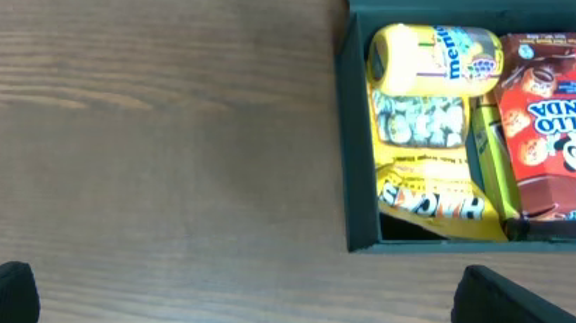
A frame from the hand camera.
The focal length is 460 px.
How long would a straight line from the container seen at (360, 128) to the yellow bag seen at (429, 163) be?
0.064 meters

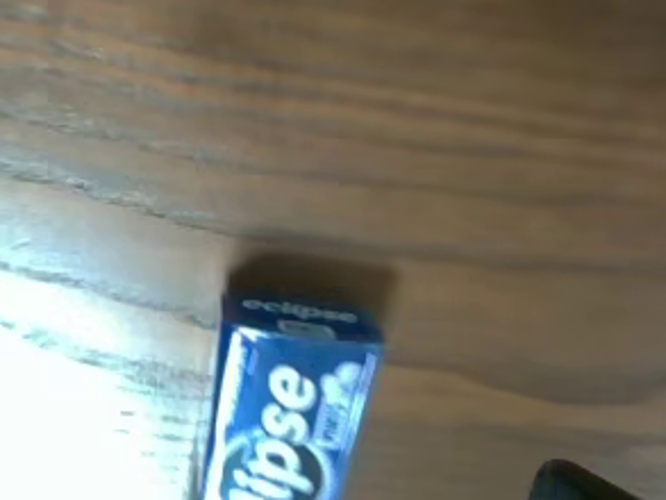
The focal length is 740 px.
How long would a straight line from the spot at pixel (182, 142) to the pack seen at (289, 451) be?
0.079 meters

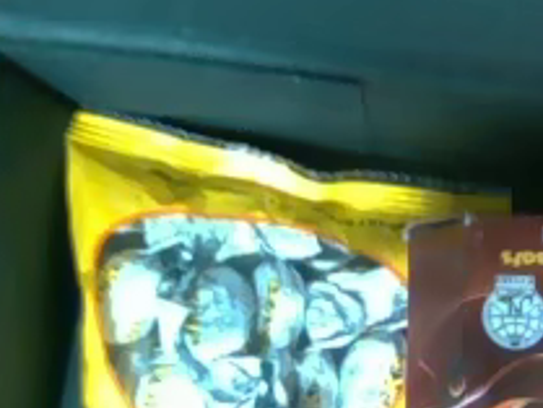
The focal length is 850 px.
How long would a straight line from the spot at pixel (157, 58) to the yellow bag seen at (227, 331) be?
0.068 meters

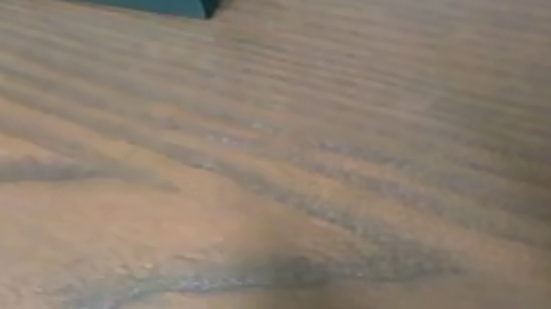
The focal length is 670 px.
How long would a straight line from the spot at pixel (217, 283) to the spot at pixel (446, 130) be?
0.087 meters

